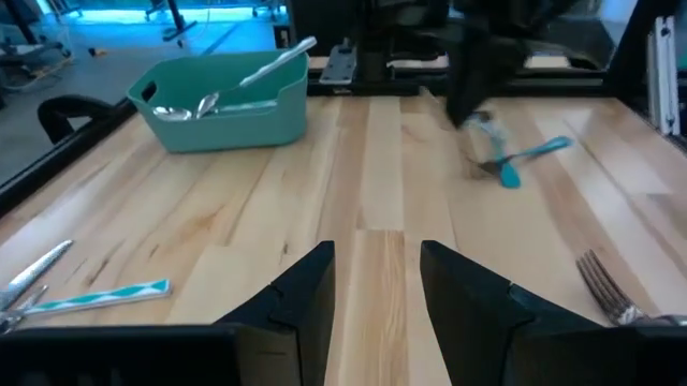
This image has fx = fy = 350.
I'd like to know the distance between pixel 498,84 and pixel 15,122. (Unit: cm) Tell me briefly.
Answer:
Just about 315.2 centimeters.
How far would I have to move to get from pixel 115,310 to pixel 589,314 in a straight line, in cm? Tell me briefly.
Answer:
approx 34.2 centimeters
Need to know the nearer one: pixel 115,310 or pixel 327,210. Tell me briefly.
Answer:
Pixel 115,310 is in front.
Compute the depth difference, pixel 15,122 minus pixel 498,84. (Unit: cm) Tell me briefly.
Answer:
Roughly 203.1 centimeters farther from the camera.
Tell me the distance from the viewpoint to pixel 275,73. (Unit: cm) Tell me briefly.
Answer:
Roughly 46.6 centimeters.
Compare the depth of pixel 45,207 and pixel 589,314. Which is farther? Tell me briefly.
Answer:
I think pixel 45,207.
